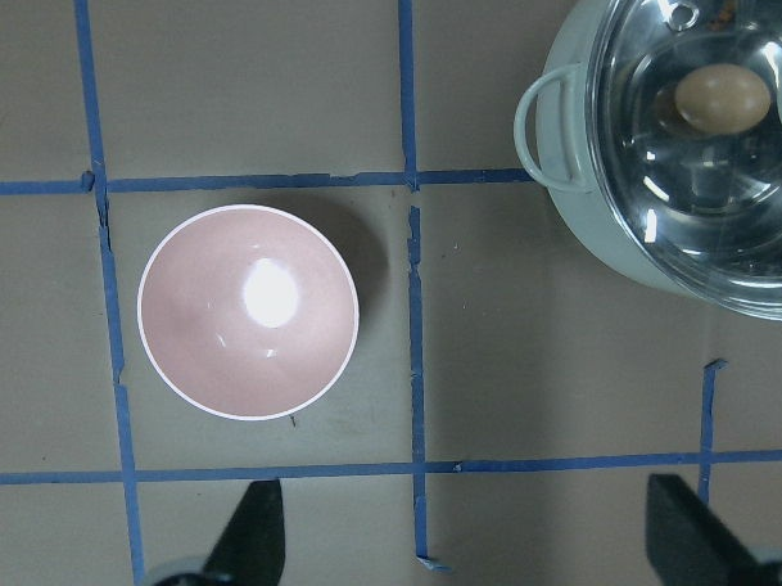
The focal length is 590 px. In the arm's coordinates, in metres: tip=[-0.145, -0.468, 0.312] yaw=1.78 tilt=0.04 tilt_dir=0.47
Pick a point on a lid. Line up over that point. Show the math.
Lid: at (703, 111)
Spot straight below the gripper: (426, 294)
Error right in the picture ~ 0.140 m
Error up in the picture ~ 0.122 m
Picture right, in the arm's axes = (cos(yaw), sin(yaw)) = (cos(1.78), sin(1.78)) = (-0.208, 0.978)
Picture up, in the arm's axes = (-sin(yaw), cos(yaw)) = (-0.978, -0.208)
Move = error right * picture right + error up * picture up = 0.140 * (-0.208, 0.978) + 0.122 * (-0.978, -0.208) = (-0.148, 0.112) m
New position = tip + move = (-0.145, -0.468) + (-0.148, 0.112) = (-0.293, -0.356) m
Length of the move = sqrt((-0.148)**2 + 0.112**2) = 0.186 m
Lined up to begin with (within 0.02 m)? 0.186 >= 0.02, so no
